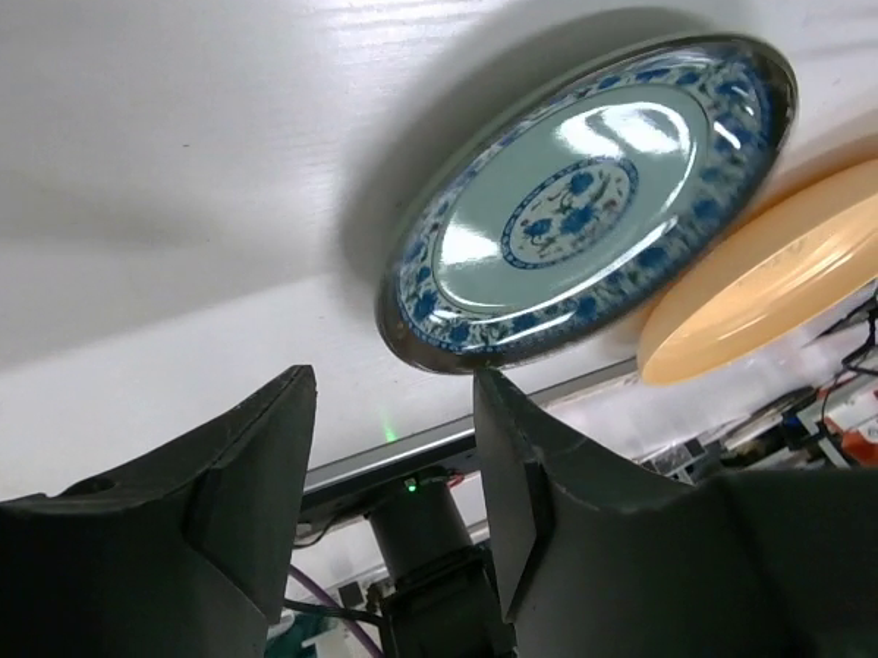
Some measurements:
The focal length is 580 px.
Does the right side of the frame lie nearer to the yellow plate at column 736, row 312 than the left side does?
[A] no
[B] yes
[B]
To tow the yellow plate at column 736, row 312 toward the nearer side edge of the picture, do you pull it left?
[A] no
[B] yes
[A]
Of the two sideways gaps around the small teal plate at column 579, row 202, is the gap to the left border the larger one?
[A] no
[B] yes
[B]
